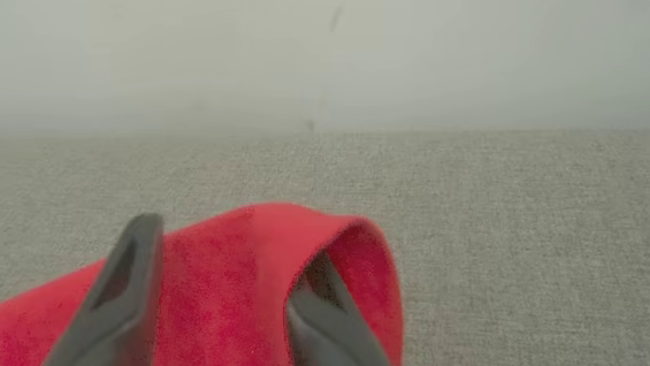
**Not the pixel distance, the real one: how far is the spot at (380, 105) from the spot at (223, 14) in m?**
0.132

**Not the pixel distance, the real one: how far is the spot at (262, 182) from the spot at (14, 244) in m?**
0.128

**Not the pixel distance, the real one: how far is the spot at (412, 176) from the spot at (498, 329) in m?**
0.091

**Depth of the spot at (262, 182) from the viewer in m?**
0.275

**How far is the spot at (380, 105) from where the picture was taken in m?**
0.435

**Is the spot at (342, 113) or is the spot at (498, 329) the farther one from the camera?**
spot at (342, 113)

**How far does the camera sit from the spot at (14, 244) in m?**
0.261

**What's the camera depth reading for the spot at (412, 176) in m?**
0.264

